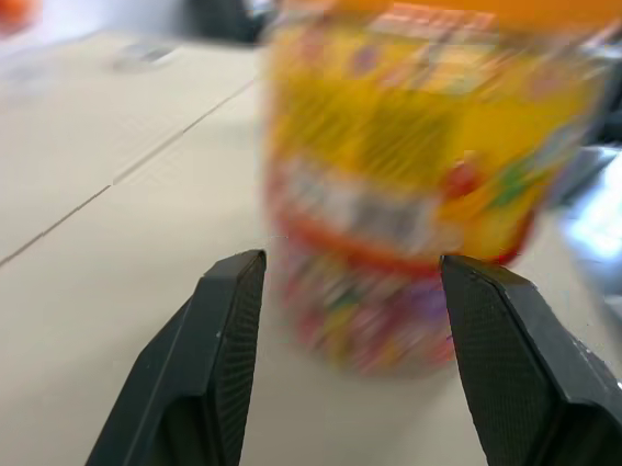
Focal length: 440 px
From the viewpoint of this photo, the spot at 234,465 is 7 centimeters away.
The spot at 549,322 and the spot at 226,362 are 5 centimeters apart.
Looking through the camera, the spot at 546,333 is about 6 centimeters away.
